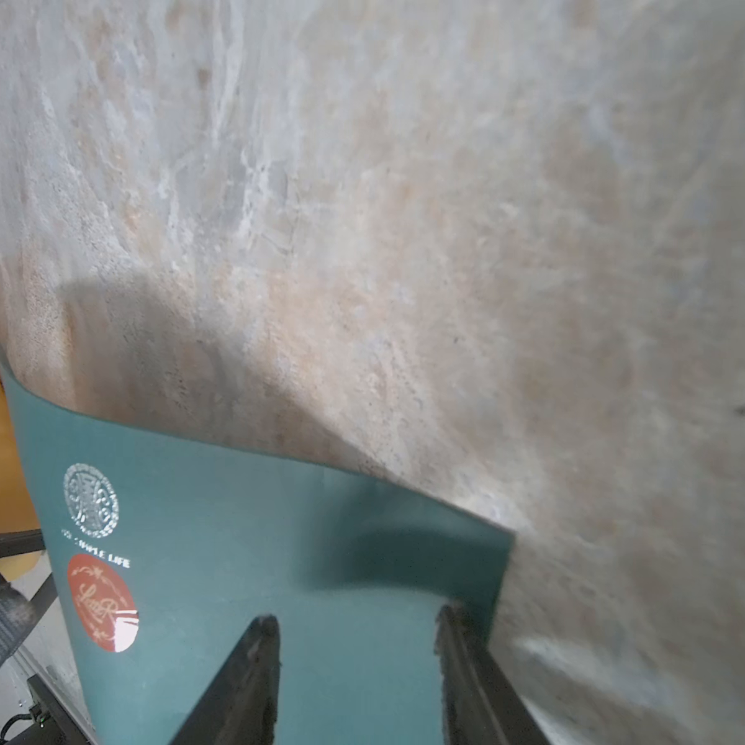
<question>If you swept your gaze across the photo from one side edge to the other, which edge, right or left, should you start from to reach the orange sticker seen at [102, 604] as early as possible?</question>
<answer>left</answer>
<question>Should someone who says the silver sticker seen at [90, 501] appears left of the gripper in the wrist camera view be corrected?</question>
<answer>no</answer>
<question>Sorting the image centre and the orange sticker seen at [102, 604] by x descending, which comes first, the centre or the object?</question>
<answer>the centre</answer>
